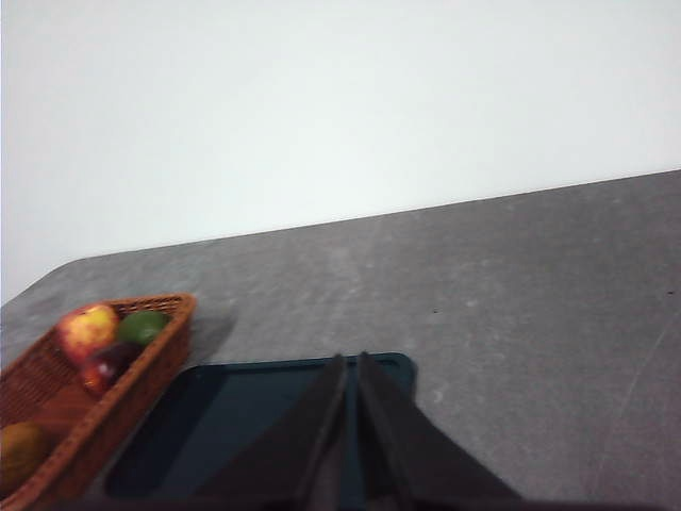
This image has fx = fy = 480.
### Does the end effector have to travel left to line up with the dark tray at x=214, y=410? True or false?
true

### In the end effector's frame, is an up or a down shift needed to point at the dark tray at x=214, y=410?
down

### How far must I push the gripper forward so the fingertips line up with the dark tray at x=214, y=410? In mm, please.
roughly 284 millimeters

